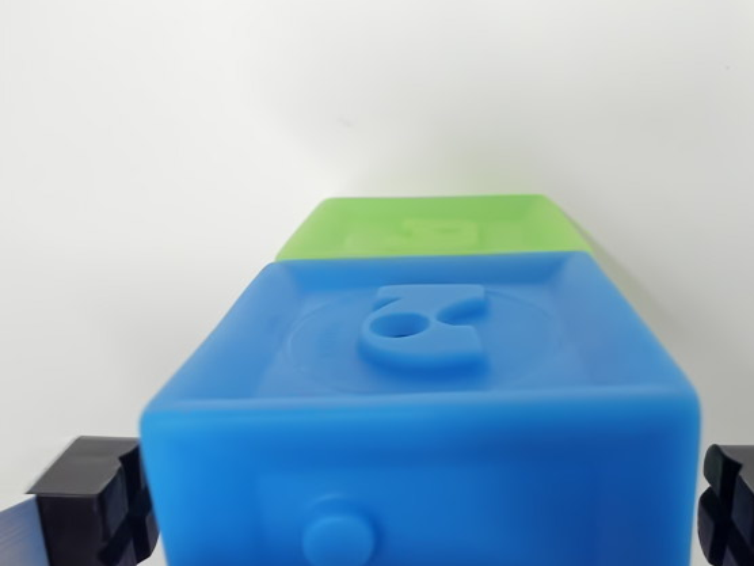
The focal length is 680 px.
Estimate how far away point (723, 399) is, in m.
0.18
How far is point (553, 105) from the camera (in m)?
0.16
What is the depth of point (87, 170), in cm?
16.4
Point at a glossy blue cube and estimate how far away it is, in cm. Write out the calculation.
Location: (404, 429)
Opposite edges: (143, 427), (697, 427)
Apparent size = 697 - 143 = 554 px
Real size: about 5.3 cm
Depth = focal length * real size / apparent size = 680 * 5.3 / 554 = 6.5 cm
